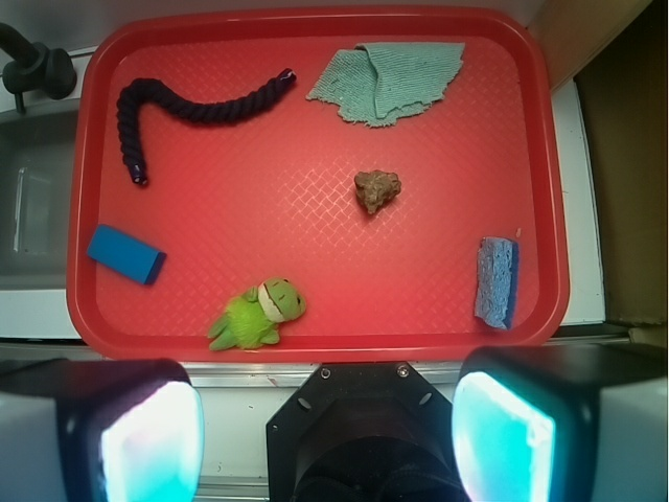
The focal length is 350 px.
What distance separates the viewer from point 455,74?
0.298 metres

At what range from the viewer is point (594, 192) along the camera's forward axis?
0.971ft

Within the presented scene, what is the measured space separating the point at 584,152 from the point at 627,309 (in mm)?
144

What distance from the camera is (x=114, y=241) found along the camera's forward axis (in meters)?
0.289

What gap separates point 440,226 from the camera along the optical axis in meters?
0.291

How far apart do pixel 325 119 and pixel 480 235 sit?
167 millimetres

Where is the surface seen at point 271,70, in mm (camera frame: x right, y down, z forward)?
(-42, -169, 308)

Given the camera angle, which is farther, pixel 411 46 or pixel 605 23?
pixel 411 46

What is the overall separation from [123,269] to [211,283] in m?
0.075

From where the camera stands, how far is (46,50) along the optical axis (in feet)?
0.954

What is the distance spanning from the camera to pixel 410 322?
0.937 feet

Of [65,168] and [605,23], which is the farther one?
[65,168]

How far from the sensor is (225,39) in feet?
1.024

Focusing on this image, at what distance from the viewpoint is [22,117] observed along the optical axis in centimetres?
32.0

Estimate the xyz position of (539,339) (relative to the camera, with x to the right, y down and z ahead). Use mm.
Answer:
(182, 68, 273)

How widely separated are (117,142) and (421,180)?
0.278 metres

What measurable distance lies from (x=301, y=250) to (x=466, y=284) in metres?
0.142

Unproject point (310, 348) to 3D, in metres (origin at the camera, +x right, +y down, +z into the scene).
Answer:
(-0.005, 0.073, 0.272)

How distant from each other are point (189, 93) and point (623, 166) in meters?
0.384

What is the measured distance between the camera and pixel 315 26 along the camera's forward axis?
0.303m
